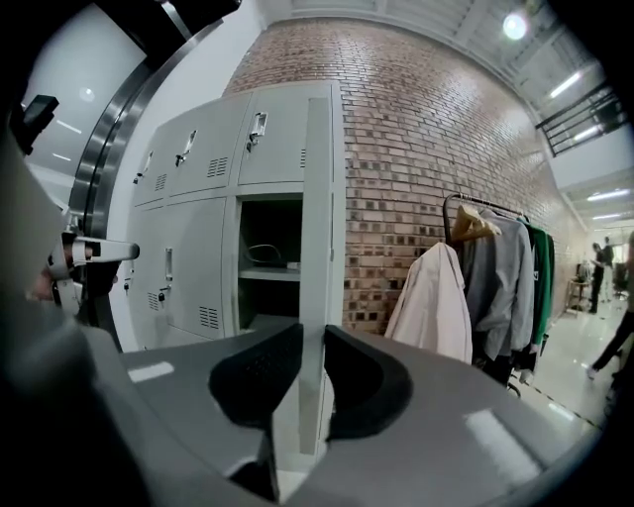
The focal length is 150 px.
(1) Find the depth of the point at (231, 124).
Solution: 369 mm
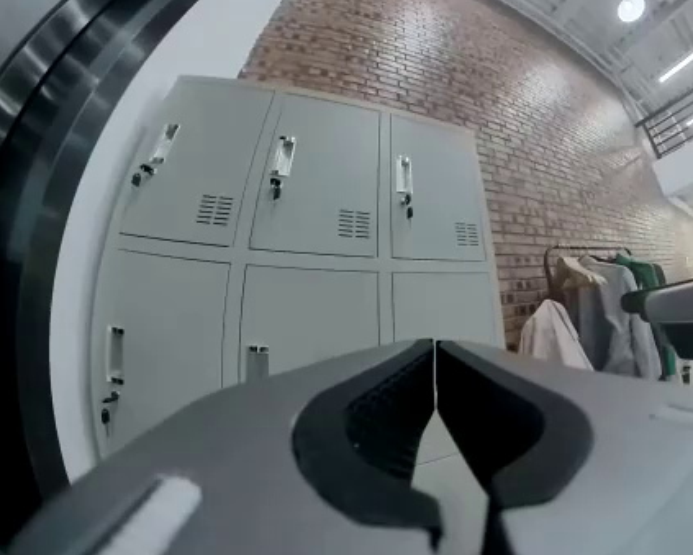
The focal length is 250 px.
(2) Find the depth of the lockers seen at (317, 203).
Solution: 504 mm
